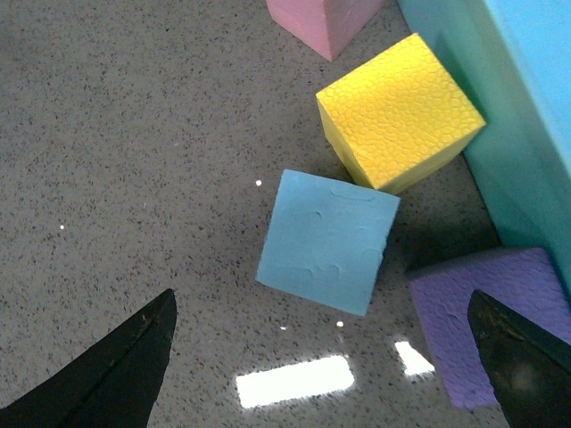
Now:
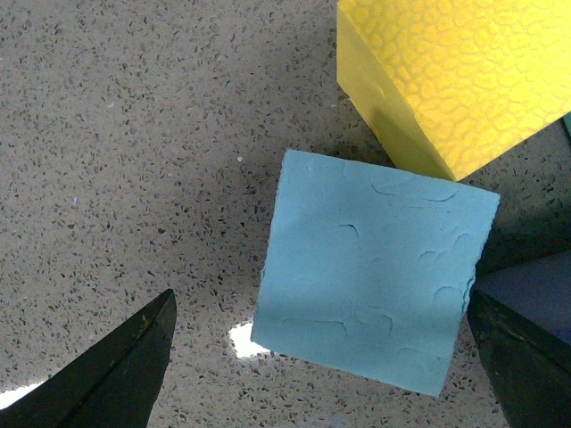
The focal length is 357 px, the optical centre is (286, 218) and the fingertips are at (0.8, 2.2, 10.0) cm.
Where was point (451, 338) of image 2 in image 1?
[372, 279]
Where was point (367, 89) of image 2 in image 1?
[336, 140]
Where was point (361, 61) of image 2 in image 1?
[330, 124]
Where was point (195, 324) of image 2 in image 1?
[217, 294]
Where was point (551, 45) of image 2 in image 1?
[424, 120]
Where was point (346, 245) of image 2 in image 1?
[314, 224]
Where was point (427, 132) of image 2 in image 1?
[360, 162]
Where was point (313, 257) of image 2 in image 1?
[295, 230]
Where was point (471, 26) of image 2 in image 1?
[384, 109]
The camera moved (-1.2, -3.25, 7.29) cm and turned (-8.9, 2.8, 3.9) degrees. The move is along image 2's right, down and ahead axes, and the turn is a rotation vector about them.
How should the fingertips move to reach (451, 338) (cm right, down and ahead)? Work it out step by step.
In image 1: (372, 279)
Lens distortion: small
With the camera's turn undone = (372, 279) rotated by (8.9, -2.8, -3.9) degrees = (355, 217)
Shift in y = 217 − 338 = -121 px
Pixels from centre = 217 − 218 = -1 px
Depth = (focal length × move down − pixels from centre × move ahead) ÷ shift = (357 × (-3.25) − (-1) × 7.29) ÷ (-121) = (-1160.25 − (-7.29)) ÷ (-121) = -1152.96 ÷ (-121) = 9.5 cm
Right of the camera = (x − centre x) × depth ÷ focal length = (451 − 286) × 9.5 ÷ 357 = 4.4 cm
Down from the camera = (y − centre y) × depth ÷ focal length = (338 − 218) × 9.5 ÷ 357 = 3.2 cm
Offset = (right, down, depth) − fingertips = (4.4, 3.2, 9.5) − (0.8, 2.2, 10.0) = (3.6, 1.0, -0.5) cm
Is that point where the fingertips would close? maybe
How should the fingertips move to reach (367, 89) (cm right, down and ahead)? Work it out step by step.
In image 1: (336, 140)
Lens distortion: small
With the camera's turn undone = (336, 140) rotated by (8.9, -2.8, -3.9) degrees = (313, 77)
Shift in x = 313 − 367 = -54 px
Pixels from centre = 313 − 286 = 27 px
Depth = (focal length × move right − pixels from centre × move ahead) ÷ shift = (357 × (-1.2) − 27 × 7.29) ÷ (-54) = (-428.4 − 196.83) ÷ (-54) = -625.23 ÷ (-54) = 11.6 cm
Right of the camera = (x − centre x) × depth ÷ focal length = (367 − 286) × 11.6 ÷ 357 = 2.6 cm
Down from the camera = (y − centre y) × depth ÷ focal length = (89 − 218) × 11.6 ÷ 357 = -4.2 cm
Offset = (right, down, depth) − fingertips = (2.6, -4.2, 11.6) − (0.8, 2.2, 10.0) = (1.8, -6.4, 1.6) cm
Is that point where the fingertips would close? no
